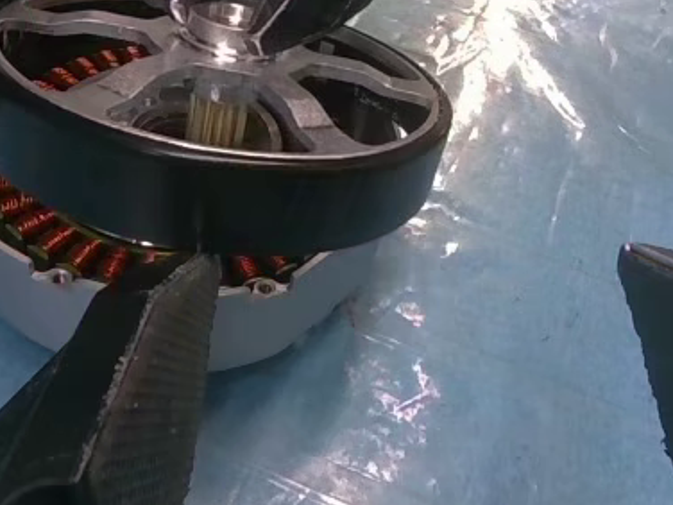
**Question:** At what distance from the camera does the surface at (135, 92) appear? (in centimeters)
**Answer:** 10.7

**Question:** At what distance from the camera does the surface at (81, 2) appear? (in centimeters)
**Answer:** 13.2

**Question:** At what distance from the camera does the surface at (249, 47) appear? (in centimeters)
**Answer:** 11.1

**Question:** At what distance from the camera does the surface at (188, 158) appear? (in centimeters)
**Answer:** 9.1

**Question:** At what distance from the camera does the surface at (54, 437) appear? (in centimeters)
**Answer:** 6.3

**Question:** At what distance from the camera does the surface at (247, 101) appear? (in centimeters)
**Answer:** 11.3

